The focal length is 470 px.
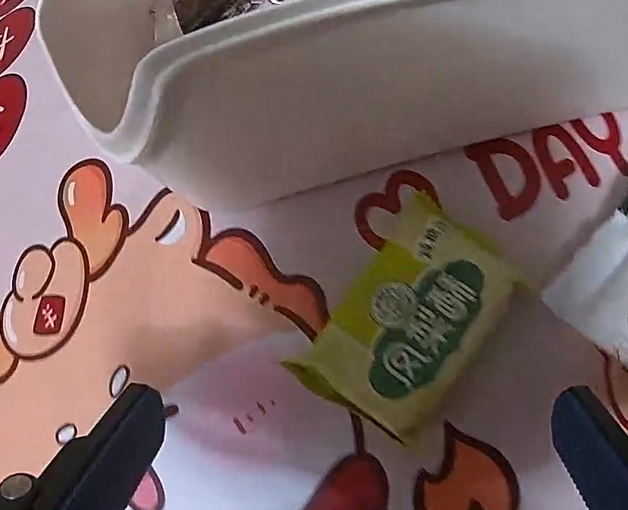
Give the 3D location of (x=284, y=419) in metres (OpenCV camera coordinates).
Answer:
(-0.009, 0.049, 0.135)

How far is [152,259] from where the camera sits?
15.7 cm

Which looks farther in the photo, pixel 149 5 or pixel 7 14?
pixel 7 14

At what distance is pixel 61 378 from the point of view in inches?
5.84

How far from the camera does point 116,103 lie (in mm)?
113

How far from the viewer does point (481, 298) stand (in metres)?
0.12

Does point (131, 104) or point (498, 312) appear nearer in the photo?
point (131, 104)

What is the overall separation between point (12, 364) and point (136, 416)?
0.10 meters

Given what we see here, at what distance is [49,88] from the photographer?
19.3 cm

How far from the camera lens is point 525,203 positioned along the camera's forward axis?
146 millimetres

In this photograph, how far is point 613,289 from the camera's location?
0.368ft

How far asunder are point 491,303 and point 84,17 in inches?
5.38

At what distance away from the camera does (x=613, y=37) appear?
99 mm

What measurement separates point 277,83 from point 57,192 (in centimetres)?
12.8

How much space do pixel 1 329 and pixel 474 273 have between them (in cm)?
17.7

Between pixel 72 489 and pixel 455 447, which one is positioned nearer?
pixel 72 489

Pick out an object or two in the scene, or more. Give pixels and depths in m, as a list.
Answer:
- white storage bin (431, 69): 0.102 m
- green snack packet (416, 327): 0.122 m

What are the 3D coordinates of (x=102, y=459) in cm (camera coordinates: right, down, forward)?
(-4.2, 4.0, 7.9)
